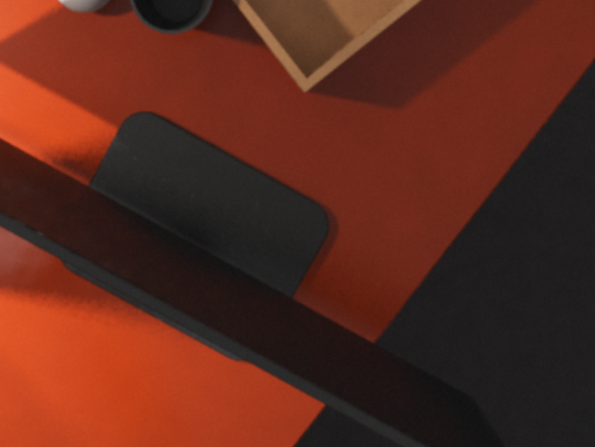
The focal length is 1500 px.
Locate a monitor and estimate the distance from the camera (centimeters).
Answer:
(176,268), 114.2 centimeters

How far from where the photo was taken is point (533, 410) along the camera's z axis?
2.28 metres

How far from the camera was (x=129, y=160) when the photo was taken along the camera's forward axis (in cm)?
140.0

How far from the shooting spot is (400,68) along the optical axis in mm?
1408

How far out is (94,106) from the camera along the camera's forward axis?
1404 millimetres

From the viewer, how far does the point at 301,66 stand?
1402 millimetres
